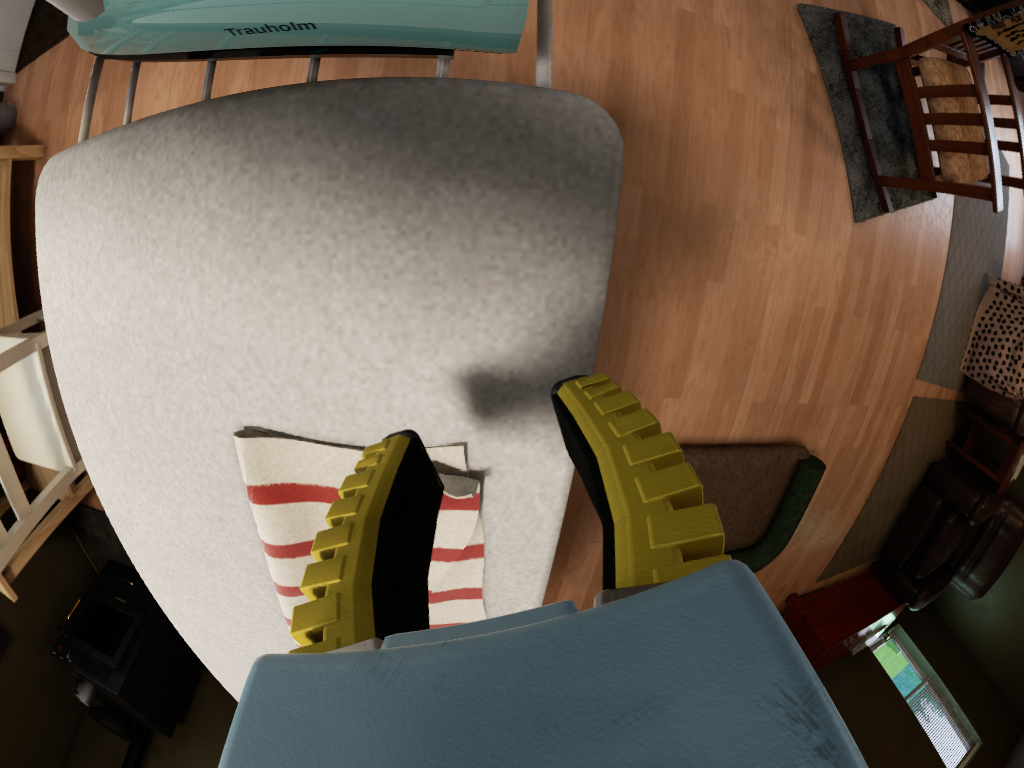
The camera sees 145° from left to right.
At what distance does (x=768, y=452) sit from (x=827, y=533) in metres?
1.164

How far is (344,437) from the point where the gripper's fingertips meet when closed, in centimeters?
10.1

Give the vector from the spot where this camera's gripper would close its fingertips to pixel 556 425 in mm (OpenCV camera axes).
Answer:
(29, 0, 70)

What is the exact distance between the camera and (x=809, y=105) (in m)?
0.872

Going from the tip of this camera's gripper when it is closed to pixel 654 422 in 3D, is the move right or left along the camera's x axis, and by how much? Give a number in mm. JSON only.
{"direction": "right", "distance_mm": 41}

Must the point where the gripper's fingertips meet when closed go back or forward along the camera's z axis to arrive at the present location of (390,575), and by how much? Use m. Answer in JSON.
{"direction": "back", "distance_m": 0.056}

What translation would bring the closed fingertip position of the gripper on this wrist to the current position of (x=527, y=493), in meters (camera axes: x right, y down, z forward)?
(0.015, 0.040, 0.085)

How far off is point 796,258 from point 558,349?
1.361 m

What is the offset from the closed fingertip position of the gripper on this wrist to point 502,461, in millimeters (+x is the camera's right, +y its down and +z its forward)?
(1, 19, 75)

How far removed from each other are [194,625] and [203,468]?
0.233 metres

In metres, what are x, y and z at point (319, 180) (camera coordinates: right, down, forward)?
(-0.084, -0.089, 0.148)

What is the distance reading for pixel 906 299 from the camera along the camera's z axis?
120.3 cm

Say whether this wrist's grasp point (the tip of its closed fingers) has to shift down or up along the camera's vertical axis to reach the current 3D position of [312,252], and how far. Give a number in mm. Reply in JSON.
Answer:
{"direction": "up", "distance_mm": 81}

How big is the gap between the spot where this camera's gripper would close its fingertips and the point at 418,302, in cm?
7.8

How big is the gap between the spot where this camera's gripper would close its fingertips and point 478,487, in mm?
82

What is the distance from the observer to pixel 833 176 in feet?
3.204

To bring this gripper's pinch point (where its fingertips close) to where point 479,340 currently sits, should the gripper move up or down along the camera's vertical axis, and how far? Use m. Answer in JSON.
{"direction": "up", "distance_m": 0.042}

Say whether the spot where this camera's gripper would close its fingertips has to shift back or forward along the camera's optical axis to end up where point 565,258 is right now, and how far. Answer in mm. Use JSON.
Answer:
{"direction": "forward", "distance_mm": 36}

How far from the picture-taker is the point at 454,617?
0.265 m

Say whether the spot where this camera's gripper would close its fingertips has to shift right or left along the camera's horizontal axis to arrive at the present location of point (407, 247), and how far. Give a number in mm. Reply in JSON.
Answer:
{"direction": "left", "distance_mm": 39}
